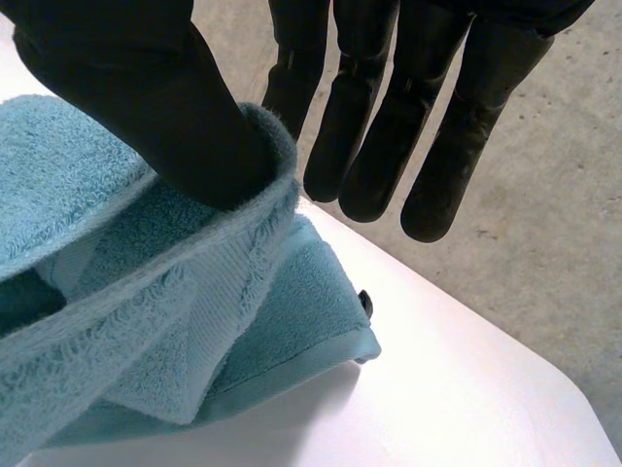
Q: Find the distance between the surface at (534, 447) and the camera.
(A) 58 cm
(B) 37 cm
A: (B) 37 cm
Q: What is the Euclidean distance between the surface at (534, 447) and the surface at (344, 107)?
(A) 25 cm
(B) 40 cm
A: (B) 40 cm
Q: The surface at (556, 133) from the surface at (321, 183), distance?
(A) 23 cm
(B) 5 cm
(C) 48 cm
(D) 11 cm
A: (C) 48 cm
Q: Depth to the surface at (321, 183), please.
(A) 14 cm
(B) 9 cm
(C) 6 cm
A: (A) 14 cm
